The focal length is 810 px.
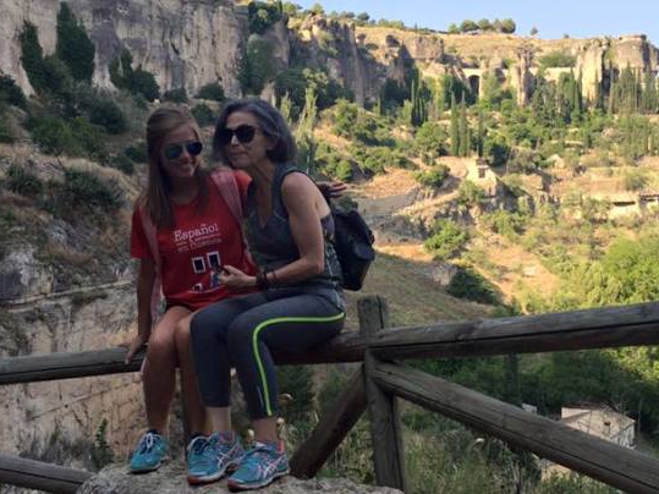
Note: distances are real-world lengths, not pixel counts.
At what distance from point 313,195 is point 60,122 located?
22.7 meters

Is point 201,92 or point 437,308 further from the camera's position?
point 201,92

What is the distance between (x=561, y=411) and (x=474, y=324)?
20.5m

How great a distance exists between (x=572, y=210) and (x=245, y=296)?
54.8m

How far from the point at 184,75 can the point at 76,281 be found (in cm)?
3872

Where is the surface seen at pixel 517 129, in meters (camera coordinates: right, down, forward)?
(15.88, -9.97, 68.98)

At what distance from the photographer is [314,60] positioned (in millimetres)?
74128

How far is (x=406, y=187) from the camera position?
5405 cm

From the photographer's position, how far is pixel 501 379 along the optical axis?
20905 mm

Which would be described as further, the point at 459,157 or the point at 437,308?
the point at 459,157

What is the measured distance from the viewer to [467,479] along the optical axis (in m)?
3.77

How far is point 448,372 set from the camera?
21.4 metres

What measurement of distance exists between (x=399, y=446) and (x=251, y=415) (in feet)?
1.69

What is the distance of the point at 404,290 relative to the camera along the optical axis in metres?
34.3

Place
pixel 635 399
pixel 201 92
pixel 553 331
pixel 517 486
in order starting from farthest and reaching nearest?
pixel 201 92 > pixel 635 399 > pixel 517 486 > pixel 553 331

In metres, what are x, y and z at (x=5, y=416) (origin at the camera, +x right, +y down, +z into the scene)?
(-4.31, 2.25, 10.61)

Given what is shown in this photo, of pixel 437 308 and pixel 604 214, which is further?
pixel 604 214

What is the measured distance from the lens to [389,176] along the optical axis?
183 ft

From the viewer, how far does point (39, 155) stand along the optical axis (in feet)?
57.1

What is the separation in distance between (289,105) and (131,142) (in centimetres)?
2555

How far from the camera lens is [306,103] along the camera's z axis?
2311 inches

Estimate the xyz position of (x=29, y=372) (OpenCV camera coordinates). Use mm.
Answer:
(-1109, 464, 2953)

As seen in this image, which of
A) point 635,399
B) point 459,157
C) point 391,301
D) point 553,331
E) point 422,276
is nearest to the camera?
point 553,331
